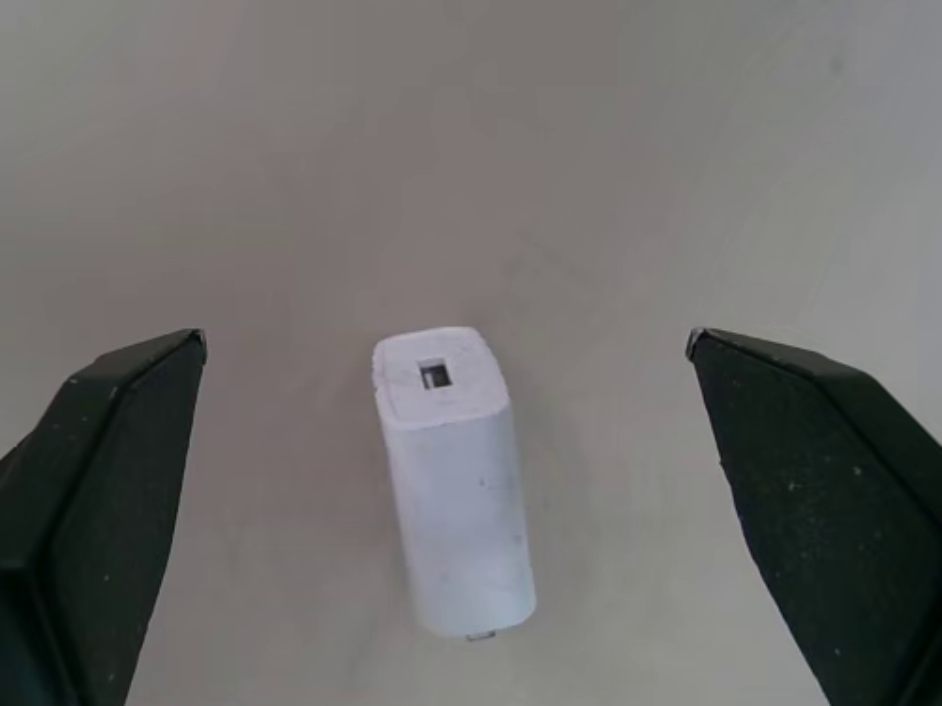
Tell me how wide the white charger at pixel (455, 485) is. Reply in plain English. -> To grasp the white charger at pixel (455, 485), the gripper must open about 2.2 cm.
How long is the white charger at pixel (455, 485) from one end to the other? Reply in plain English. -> At full length, the white charger at pixel (455, 485) measures close to 5.6 cm.
